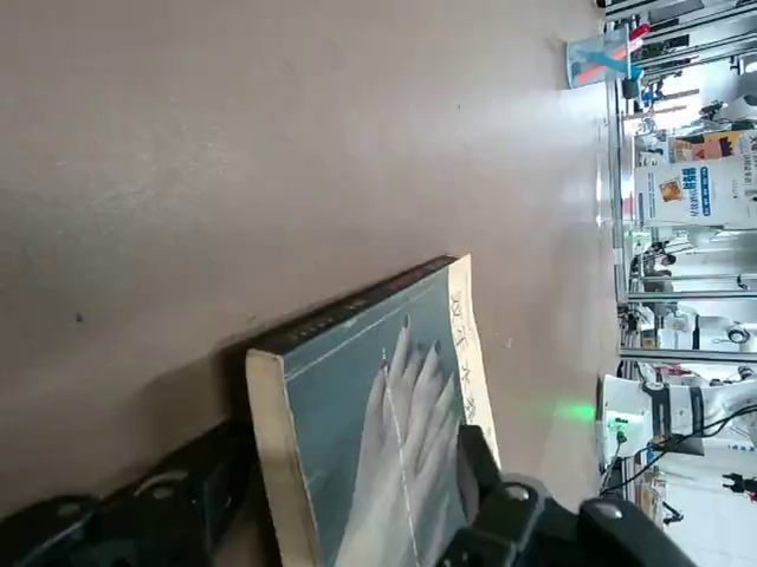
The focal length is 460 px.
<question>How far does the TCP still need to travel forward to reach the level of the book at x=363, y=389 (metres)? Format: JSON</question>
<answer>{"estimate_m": 0.016}</answer>
